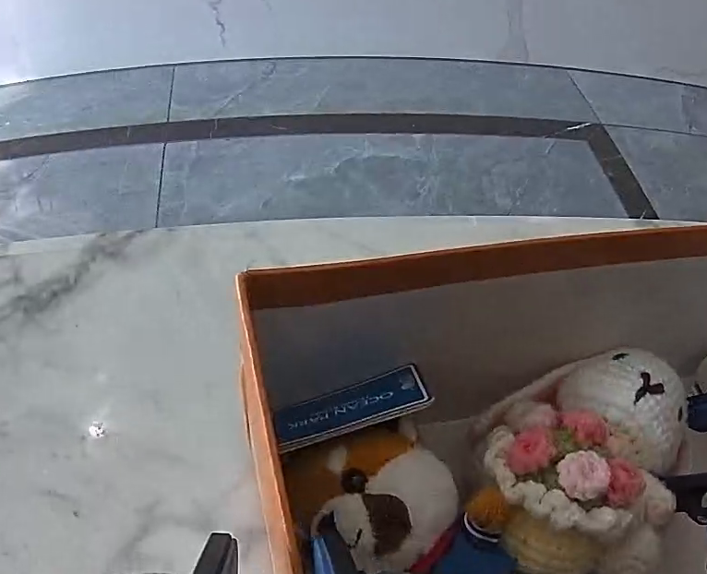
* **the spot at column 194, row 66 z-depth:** 126 cm
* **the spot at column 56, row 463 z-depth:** 28 cm
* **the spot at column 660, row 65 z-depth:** 136 cm
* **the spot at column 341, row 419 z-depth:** 23 cm
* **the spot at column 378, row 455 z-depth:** 23 cm
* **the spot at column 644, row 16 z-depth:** 127 cm
